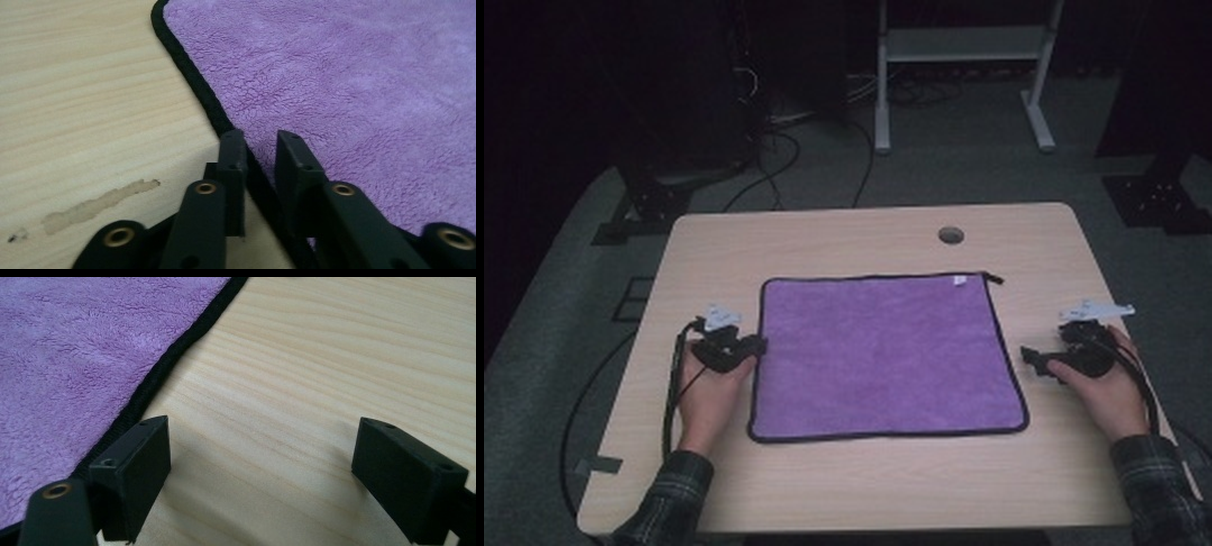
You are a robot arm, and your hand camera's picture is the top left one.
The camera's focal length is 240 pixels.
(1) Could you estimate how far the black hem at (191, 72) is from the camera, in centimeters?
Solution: Its depth is about 14.3 cm.
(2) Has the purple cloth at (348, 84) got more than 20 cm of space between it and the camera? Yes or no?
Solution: No.
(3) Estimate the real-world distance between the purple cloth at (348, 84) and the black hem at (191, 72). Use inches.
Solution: I'd say 3.8 in.
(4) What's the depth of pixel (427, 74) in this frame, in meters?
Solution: Maybe 0.163 m.
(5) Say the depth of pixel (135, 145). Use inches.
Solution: 4.6 in or so.
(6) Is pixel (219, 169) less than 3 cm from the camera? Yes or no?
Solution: No.
